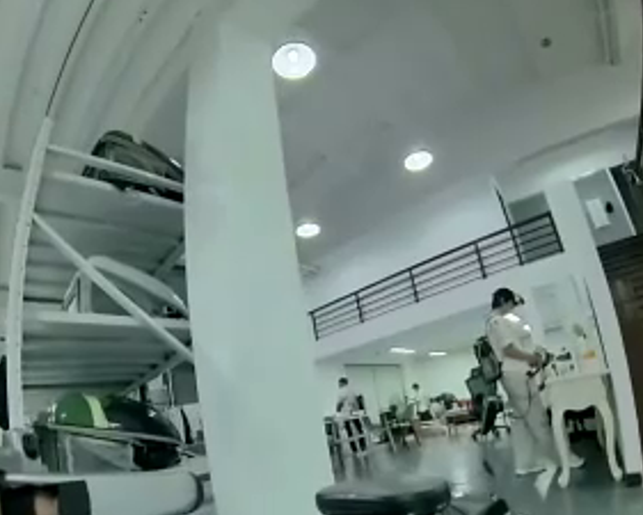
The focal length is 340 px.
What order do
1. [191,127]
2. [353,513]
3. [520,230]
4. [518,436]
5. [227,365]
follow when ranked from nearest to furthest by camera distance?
[353,513] → [227,365] → [191,127] → [518,436] → [520,230]

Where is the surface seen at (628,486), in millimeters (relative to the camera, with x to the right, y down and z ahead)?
(1883, 1241, 1286)

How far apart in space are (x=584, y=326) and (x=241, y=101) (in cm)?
277.0

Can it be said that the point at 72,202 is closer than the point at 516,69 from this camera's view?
Yes

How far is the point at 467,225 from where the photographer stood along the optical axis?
6.79 meters

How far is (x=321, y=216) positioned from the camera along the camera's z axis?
7.82m

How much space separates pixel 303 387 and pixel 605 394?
2152 millimetres

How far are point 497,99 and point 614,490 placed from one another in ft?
19.96

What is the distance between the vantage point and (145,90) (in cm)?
186.6

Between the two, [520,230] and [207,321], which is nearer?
[207,321]

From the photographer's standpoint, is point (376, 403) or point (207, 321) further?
point (376, 403)

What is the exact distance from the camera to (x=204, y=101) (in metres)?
1.20

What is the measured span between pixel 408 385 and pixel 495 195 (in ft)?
14.14

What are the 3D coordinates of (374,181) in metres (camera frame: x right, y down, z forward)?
(1.044, -1.557, 7.243)

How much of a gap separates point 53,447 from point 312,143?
610.6 cm

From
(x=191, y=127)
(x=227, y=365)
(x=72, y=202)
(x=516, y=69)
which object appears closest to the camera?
(x=227, y=365)

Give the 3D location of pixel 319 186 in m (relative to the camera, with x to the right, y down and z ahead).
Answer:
(-0.052, -1.421, 7.194)

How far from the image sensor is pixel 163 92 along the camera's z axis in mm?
1652

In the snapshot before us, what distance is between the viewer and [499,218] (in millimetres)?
6472

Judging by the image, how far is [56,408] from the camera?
27.85 inches

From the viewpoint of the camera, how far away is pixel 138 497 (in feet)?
0.41

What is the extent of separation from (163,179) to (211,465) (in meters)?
0.90

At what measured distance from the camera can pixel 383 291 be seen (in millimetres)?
7269
